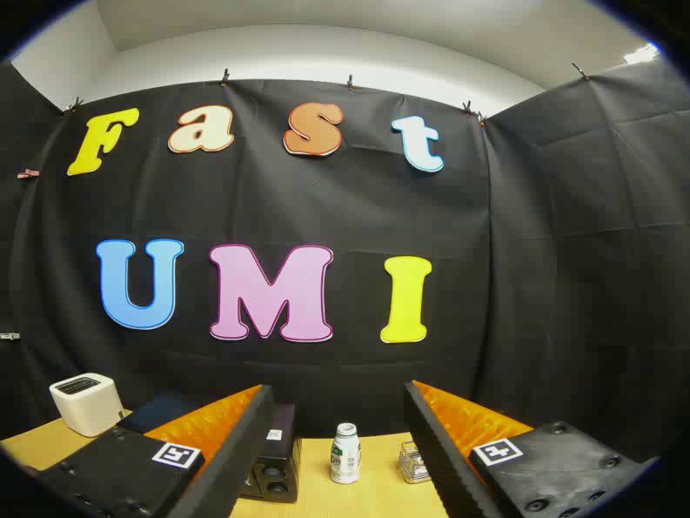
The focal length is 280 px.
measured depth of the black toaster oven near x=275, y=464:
335 mm.
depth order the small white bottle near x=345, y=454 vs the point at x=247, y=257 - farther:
The point at x=247, y=257.
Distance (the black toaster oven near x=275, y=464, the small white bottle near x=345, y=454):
143 mm.
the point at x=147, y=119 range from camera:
824 mm.
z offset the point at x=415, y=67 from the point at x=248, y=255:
361 mm.
